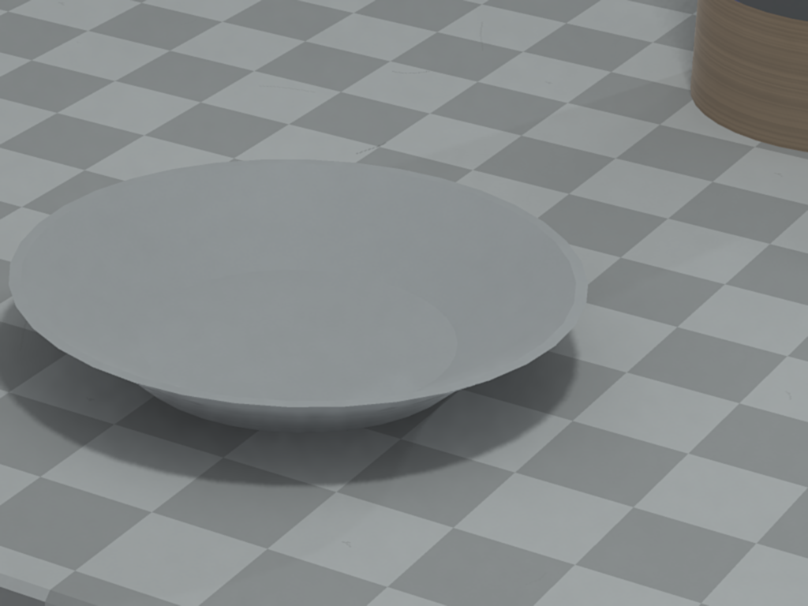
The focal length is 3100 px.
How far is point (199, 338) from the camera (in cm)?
77.3
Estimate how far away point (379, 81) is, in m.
0.944
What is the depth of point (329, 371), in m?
0.759
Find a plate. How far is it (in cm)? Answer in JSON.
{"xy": [297, 289], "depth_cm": 80.0}
